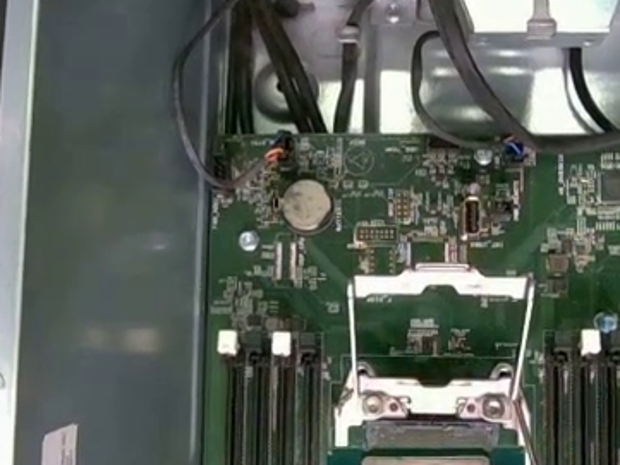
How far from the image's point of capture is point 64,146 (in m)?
0.16

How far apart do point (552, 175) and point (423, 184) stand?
0.05m

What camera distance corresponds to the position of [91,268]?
18.2 cm

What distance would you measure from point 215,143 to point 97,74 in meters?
0.11

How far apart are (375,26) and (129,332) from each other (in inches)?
6.64

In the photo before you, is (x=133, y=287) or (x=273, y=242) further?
(x=273, y=242)

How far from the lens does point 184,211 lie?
259 mm

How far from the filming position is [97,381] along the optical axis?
7.36 inches

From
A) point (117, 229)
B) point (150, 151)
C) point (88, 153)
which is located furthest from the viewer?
point (150, 151)

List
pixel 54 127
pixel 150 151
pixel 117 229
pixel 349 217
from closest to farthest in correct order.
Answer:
pixel 54 127 → pixel 117 229 → pixel 150 151 → pixel 349 217

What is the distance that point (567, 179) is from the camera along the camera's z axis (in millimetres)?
264

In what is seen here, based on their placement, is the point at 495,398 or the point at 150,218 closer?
the point at 150,218

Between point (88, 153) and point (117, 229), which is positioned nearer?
point (88, 153)

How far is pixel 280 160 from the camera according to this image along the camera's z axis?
26.9cm

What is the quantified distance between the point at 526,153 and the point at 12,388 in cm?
20.6

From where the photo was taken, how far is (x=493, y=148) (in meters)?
0.27

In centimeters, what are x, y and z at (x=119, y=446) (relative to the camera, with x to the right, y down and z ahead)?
(-5.5, 6.2, 20.1)

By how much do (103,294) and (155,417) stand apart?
6.0cm

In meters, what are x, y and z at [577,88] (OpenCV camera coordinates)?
(0.110, -0.059, 0.270)

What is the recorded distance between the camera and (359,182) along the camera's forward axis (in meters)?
0.28

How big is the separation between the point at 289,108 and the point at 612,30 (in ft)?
0.47

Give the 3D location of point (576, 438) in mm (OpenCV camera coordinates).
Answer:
(102, 79, 250)

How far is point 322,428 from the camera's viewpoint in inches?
10.48
